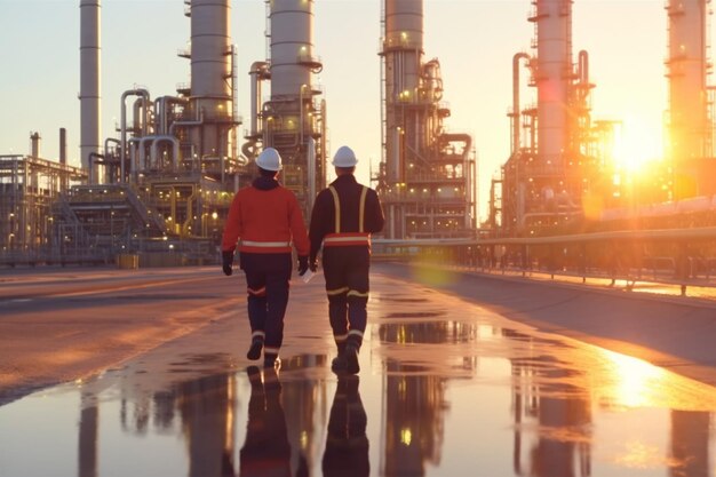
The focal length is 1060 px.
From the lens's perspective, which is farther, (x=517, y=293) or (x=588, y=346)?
(x=517, y=293)

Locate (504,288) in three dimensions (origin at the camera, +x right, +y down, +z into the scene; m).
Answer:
(3.35, 1.15, 24.22)

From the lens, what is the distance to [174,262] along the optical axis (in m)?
69.1

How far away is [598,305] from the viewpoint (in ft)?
52.2

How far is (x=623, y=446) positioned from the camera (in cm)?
518

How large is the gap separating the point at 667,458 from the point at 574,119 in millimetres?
76000

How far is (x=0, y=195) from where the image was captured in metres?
71.8

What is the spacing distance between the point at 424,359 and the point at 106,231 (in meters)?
71.9

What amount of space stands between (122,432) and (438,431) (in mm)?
1657

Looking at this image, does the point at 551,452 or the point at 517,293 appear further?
the point at 517,293

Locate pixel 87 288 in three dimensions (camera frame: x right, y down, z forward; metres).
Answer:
(-6.85, 1.27, 26.89)

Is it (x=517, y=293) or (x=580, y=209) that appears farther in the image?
(x=580, y=209)

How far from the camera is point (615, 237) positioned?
17047 mm

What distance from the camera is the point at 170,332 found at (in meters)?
12.8

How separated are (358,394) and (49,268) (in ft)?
193

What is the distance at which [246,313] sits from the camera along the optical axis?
16.1 m

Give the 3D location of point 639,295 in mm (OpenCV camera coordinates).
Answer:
(3956, 802, 14906)

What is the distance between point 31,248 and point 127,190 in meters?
8.33

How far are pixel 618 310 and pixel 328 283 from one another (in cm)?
698

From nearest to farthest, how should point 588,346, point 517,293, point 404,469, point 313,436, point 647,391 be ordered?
point 404,469 < point 313,436 < point 647,391 < point 588,346 < point 517,293

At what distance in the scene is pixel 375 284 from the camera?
1162 inches

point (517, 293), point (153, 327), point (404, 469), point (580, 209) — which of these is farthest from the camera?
point (580, 209)

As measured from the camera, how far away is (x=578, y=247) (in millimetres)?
21000
